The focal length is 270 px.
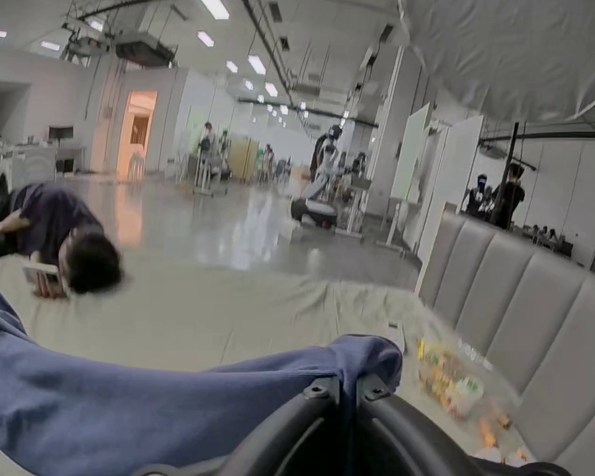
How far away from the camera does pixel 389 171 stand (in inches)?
215.04

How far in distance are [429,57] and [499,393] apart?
3.817 feet

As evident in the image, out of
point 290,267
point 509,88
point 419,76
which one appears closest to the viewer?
point 509,88

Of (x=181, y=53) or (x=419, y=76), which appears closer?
(x=419, y=76)

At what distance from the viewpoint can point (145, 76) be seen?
596.2 cm

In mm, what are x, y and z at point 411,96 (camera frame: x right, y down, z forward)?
(2383, -3231, 5160)

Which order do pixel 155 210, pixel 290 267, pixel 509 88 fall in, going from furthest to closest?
1. pixel 155 210
2. pixel 290 267
3. pixel 509 88

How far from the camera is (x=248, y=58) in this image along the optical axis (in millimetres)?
6408

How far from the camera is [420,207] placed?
11.416 ft

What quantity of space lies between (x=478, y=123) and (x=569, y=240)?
6.41 meters

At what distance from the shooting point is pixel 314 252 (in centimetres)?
297.3

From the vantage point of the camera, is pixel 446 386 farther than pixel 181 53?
No

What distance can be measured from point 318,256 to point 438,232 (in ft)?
6.60

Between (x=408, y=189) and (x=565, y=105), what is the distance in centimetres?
301.6

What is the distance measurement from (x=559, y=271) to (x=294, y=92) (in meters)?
7.99

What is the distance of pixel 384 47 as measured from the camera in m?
5.47

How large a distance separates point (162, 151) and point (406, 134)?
5827 mm

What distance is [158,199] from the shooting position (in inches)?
173.79

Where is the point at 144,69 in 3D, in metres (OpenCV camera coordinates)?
(-4.427, -4.609, 5.916)

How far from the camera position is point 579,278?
11.52 inches

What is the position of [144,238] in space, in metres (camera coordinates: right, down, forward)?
(-1.641, -0.017, 2.627)

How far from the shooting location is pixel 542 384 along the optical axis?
305 millimetres
